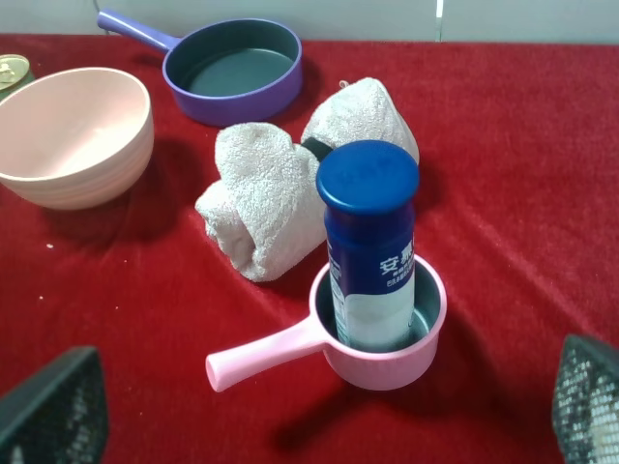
Identify whichever of the point at (387, 369) and the spot at pixel (353, 25) lies farther from the camera.
spot at pixel (353, 25)

So how far away from us is the spot at pixel (479, 376) in this picture (millimetres)?
386

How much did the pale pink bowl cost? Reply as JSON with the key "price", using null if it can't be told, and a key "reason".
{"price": null, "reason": "The photo doesn't show what the bowl cost."}

Tell which is farther away: the spot at pixel (417, 376) or the bottle at (369, 246).
spot at pixel (417, 376)

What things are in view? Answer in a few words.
Blue and white bottle, pink toy pan, purple toy pan, pale pink bowl, white cloth, part of a can

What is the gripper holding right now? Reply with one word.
Nothing

